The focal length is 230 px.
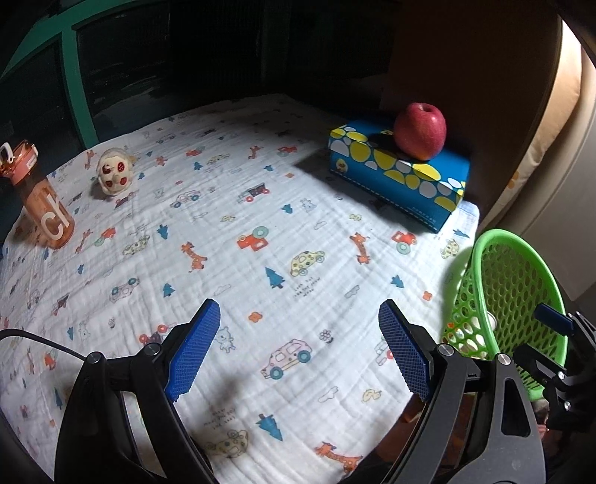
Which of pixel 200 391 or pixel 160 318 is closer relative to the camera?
pixel 200 391

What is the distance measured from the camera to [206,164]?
40.0 centimetres

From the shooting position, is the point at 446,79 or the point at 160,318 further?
the point at 446,79

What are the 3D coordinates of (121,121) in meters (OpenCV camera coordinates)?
(-0.471, -0.313, 0.409)

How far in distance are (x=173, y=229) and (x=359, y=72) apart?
1.966ft

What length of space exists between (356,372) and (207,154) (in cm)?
45.5

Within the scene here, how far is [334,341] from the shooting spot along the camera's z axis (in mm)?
215

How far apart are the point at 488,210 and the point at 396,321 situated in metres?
0.453

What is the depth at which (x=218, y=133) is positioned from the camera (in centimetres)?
48.5

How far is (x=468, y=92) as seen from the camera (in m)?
0.254

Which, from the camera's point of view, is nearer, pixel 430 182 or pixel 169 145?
pixel 430 182

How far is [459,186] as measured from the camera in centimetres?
25.6

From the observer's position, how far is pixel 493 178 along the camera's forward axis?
1.005ft

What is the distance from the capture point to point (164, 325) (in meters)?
0.210

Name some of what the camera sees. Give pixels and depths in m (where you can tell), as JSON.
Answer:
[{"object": "orange water bottle", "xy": [44, 201]}, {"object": "small plush toy", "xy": [113, 174], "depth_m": 0.298}, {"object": "red apple", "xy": [419, 131], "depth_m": 0.249}, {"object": "printed cloth", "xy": [260, 260], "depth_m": 0.274}]

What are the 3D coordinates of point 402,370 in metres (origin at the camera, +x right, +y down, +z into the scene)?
(0.044, 0.056, 0.081)

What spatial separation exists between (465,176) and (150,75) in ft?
3.061

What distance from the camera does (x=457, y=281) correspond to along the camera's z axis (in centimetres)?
25.1
